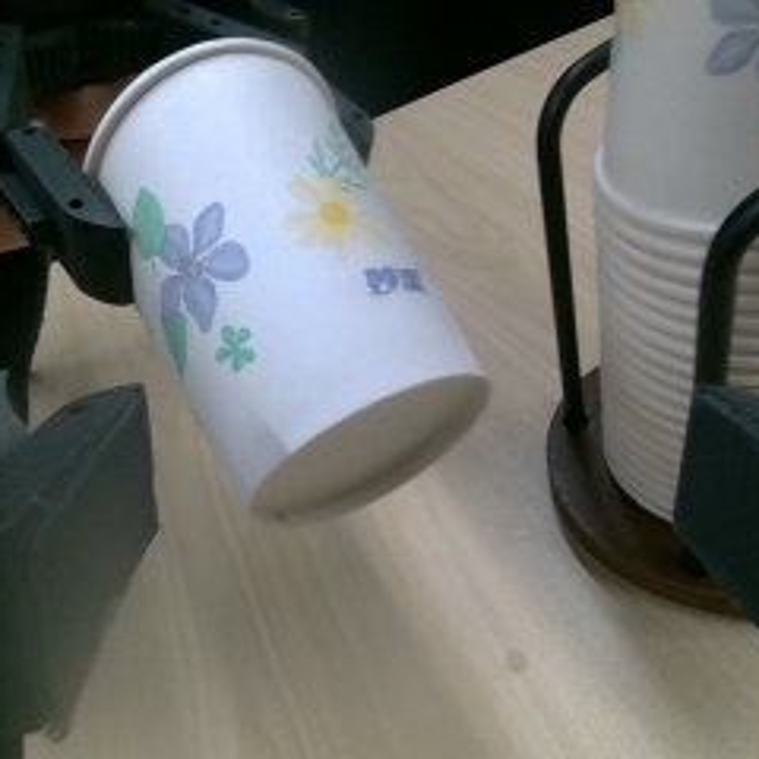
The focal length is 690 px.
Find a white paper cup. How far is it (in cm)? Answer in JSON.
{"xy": [292, 308], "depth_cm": 11.5}
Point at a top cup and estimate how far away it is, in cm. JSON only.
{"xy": [757, 83], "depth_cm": 11.9}
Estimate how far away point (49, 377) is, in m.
0.380
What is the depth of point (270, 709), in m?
0.205
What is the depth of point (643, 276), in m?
0.156
